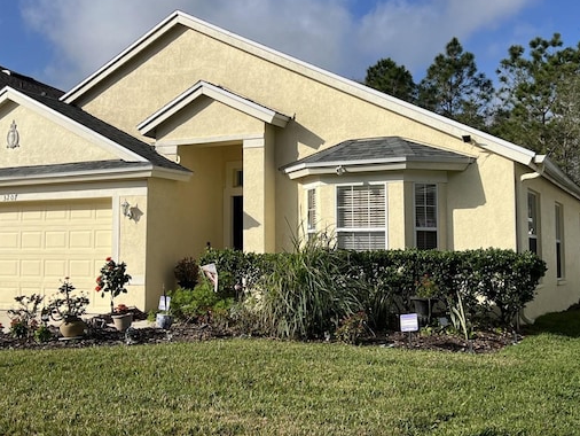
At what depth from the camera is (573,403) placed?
21.4 feet

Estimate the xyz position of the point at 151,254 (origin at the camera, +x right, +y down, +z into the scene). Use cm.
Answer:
(-291, 76, 1329)

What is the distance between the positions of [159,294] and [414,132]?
638cm

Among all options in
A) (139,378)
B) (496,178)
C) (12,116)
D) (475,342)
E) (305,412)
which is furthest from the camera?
(12,116)

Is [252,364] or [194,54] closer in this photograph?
[252,364]

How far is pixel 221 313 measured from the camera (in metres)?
11.0

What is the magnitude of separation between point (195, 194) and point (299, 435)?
33.6 feet

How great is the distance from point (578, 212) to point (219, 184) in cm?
1148

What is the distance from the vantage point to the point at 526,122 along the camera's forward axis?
3307 cm

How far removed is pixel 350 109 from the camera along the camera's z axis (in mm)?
14001

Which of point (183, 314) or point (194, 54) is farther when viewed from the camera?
point (194, 54)

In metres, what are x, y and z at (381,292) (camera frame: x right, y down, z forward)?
(1.56, 1.27, 11.02)

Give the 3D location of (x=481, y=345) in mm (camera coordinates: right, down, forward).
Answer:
(2910, 1936, 9815)

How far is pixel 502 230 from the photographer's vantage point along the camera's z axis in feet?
40.6

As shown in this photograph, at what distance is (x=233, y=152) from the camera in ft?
52.7

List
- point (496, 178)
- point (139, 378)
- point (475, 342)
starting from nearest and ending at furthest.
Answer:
point (139, 378) → point (475, 342) → point (496, 178)

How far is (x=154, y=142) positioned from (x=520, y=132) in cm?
2308

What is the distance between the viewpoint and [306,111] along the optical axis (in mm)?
14387

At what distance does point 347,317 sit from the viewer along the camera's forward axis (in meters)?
10.0

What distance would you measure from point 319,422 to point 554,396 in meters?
2.69

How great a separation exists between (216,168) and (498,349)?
8.67m

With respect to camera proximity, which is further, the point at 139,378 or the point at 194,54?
the point at 194,54

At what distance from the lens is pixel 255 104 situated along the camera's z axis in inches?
548
